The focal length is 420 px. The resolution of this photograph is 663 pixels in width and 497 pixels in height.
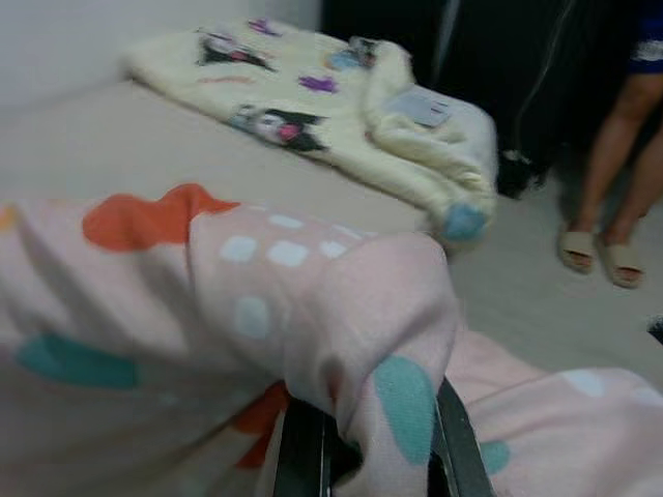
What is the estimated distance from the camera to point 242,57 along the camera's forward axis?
1.198 meters

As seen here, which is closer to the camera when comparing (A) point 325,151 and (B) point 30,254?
(B) point 30,254

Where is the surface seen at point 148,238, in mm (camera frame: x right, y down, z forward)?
(-43, -2, 96)

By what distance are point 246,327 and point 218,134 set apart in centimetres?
96.2

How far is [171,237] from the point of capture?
0.096 meters

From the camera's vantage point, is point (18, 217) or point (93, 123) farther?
point (93, 123)

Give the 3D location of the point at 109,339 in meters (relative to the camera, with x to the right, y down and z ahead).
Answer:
(-0.050, 0.020, 0.093)

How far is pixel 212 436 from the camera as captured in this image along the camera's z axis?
10.2 centimetres

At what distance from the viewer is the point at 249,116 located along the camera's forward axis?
97.0cm

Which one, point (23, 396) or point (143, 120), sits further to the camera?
point (143, 120)

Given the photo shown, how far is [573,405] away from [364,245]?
7.6 cm

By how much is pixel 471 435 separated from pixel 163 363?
65 millimetres

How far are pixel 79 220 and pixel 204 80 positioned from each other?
3.550 feet

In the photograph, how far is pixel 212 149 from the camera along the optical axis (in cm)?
91.2

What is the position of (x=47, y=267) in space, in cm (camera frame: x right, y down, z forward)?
(-6.8, 0.4, 9.8)

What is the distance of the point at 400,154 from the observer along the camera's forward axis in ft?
2.903

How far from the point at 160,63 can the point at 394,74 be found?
0.609 metres

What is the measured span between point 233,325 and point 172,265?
2.2 centimetres

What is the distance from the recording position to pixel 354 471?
6.4cm

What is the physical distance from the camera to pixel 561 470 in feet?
0.307

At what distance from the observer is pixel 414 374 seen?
6.4cm
